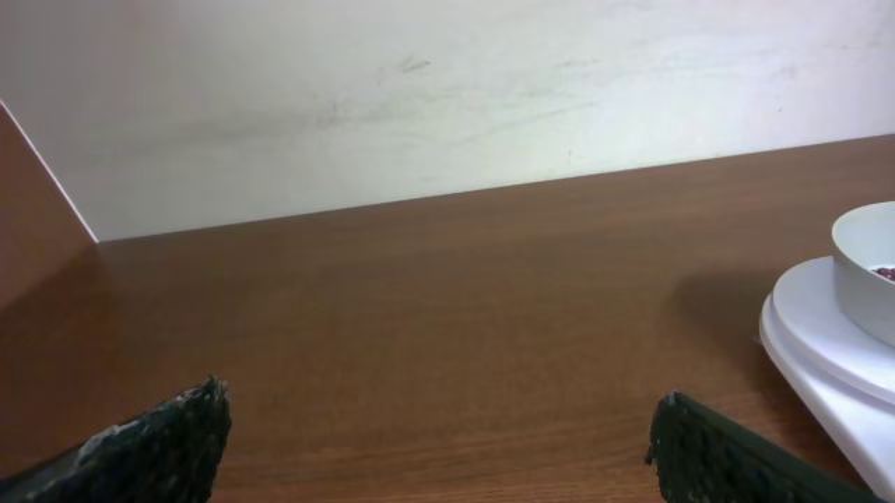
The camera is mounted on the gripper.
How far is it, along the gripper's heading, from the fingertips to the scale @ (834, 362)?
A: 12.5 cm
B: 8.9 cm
A: 12.5 cm
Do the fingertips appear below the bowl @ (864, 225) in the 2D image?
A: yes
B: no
A: yes
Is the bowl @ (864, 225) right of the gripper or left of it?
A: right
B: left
A: right
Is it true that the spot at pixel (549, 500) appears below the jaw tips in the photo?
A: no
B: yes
B: yes
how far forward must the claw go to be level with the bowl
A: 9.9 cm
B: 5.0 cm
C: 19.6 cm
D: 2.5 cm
C: 19.6 cm
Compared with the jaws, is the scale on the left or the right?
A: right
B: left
A: right
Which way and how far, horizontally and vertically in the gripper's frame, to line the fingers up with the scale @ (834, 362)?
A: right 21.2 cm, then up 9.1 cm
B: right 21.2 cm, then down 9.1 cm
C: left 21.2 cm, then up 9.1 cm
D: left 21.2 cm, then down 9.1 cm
B: right 21.2 cm, then down 9.1 cm
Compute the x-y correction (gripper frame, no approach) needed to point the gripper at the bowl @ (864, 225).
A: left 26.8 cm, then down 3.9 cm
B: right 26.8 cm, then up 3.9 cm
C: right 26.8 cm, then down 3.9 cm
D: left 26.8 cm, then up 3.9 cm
C: right 26.8 cm, then down 3.9 cm
